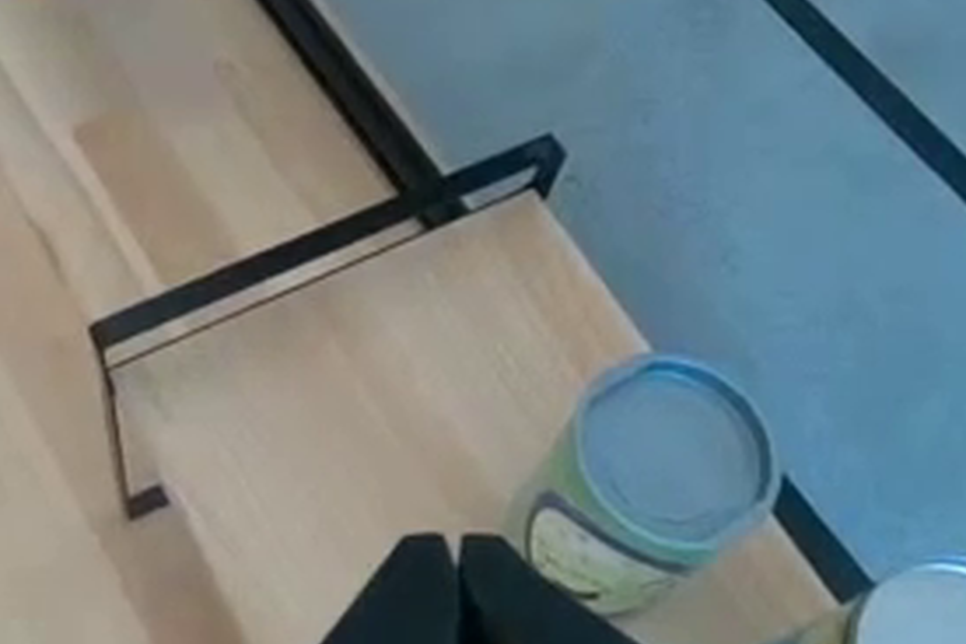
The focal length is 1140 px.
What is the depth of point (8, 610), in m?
0.532
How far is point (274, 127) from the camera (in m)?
0.671
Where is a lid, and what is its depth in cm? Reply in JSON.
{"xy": [680, 460], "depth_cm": 34.5}
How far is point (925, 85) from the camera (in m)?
1.896
